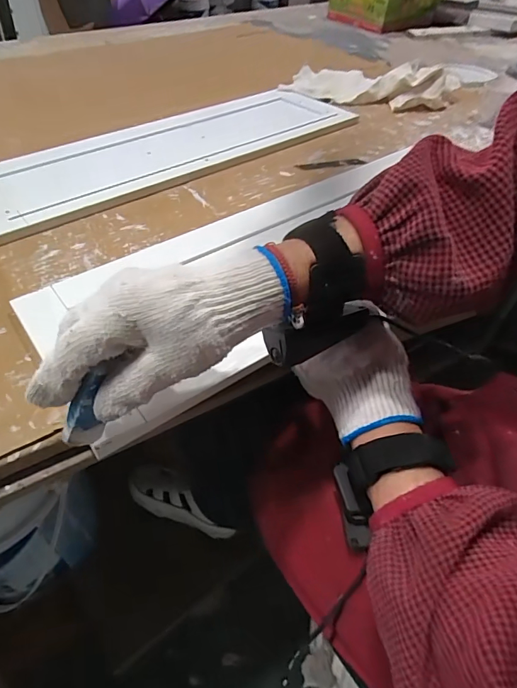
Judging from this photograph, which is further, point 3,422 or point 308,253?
point 3,422

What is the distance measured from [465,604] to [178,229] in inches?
15.94

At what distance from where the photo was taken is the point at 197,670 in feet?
2.85

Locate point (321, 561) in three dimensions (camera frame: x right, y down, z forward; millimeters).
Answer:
(43, 168, 364)

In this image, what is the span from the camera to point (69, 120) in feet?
3.45

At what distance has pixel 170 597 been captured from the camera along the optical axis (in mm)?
911

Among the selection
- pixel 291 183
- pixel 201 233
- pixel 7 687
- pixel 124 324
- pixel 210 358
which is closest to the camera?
pixel 124 324

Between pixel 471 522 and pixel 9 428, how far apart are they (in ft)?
0.96

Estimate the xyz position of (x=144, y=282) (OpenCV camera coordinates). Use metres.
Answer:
(-0.064, -0.034, 0.229)

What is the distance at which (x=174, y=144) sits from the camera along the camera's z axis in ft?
2.08

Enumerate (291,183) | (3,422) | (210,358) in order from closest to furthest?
(210,358) → (3,422) → (291,183)

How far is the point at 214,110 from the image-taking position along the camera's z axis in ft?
2.35

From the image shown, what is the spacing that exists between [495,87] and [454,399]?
0.59m

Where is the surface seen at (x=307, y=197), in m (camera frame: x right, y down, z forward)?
(0.052, -0.177, 0.536)

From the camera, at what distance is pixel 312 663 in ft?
1.91

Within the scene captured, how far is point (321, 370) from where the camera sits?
34.4 cm

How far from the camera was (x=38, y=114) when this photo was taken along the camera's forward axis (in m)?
0.99

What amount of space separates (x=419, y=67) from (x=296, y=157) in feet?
1.15

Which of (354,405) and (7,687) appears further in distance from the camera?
(7,687)

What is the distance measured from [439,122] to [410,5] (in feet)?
2.31

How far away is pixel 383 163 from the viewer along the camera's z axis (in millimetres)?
614

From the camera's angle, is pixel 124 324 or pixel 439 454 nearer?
pixel 124 324

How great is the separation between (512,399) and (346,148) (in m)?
0.43
